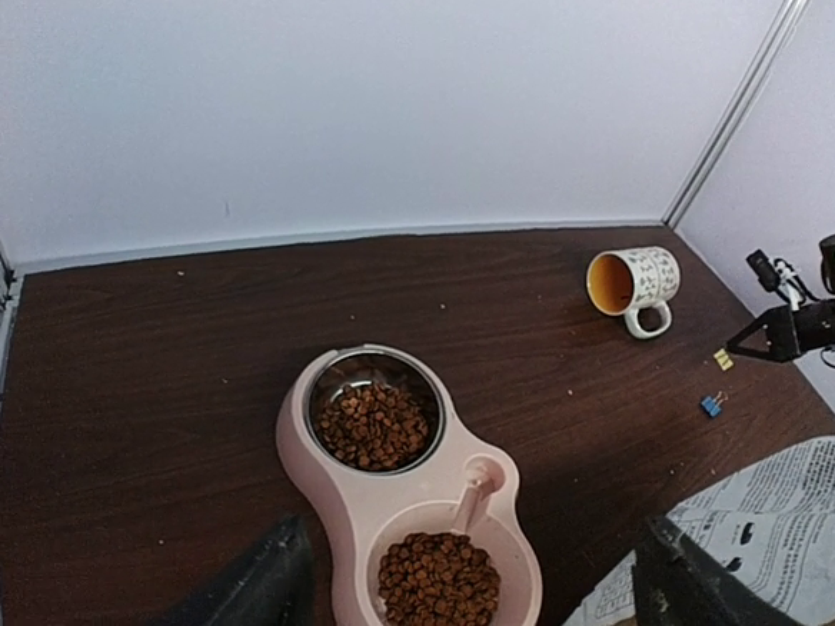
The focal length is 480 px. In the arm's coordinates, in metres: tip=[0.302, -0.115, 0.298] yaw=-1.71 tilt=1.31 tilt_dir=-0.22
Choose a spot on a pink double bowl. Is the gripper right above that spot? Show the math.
Pink double bowl: at (459, 489)
Going straight down, the gripper lands: below the picture
Error right in the picture ≈ 0.059 m
Error up in the picture ≈ 0.136 m
Picture right, in the arm's axes = (cos(yaw), sin(yaw)) = (cos(-1.71), sin(-1.71)) = (-0.139, -0.990)
Picture up, in the arm's axes = (-sin(yaw), cos(yaw)) = (0.990, -0.139)
Move = error right · picture right + error up · picture up = 0.059 · (-0.139, -0.990) + 0.136 · (0.990, -0.139) = (0.126, -0.077) m
Target = tip + move = (0.302, -0.115) + (0.126, -0.077) = (0.428, -0.192) m
Distance to move = √(0.126² + (-0.077)²) = 0.148 m
Lined up (within 0.02 m)? 0.148 ≥ 0.02, so no
